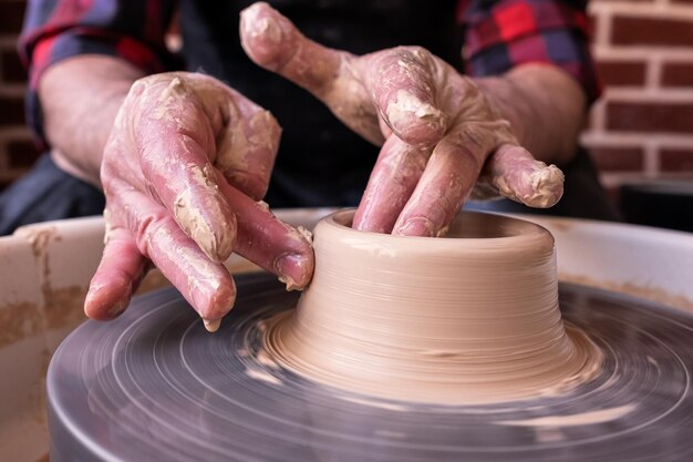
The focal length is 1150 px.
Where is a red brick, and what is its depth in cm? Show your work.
Location: (622, 72)
Endpoints: (599, 71), (644, 74)
Size in the image = sqrt((644 - 599)^2 + (74 - 71)^2) = 45 px
Physical size: about 10.0 cm
Depth = focal length * physical size / size in the image = 1150 * 10.0 / 45 = 255.6 cm
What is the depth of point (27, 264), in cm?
123.5
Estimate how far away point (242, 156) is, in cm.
115.8
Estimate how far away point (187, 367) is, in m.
1.007
